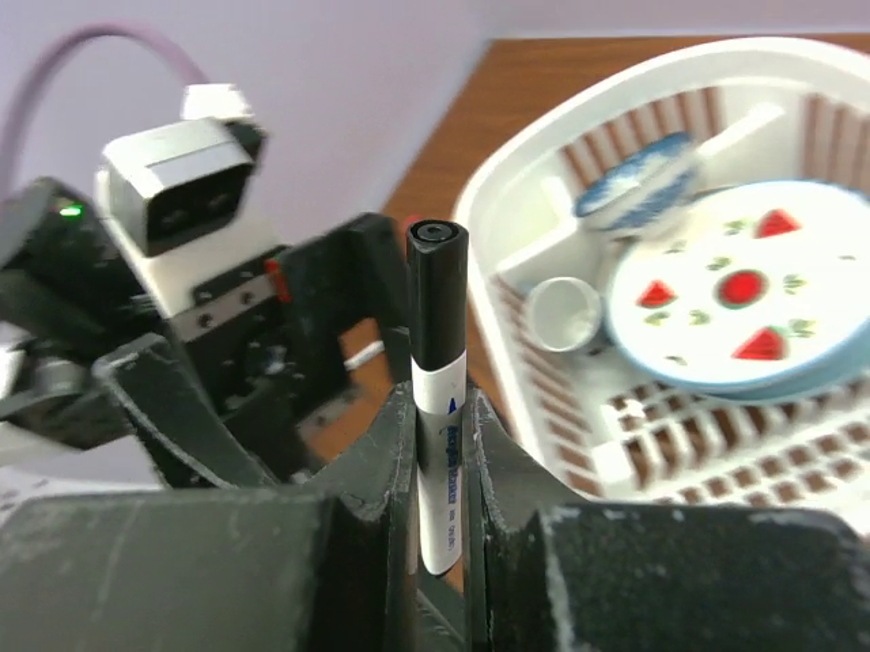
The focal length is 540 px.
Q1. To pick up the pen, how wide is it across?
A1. 1.2 centimeters

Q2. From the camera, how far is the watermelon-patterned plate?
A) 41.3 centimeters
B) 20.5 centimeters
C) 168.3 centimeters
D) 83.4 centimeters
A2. A

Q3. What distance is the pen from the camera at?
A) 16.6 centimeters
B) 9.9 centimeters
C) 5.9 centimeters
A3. B

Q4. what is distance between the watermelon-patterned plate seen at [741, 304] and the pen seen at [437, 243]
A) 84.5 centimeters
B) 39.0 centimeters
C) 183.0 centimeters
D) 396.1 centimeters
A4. B

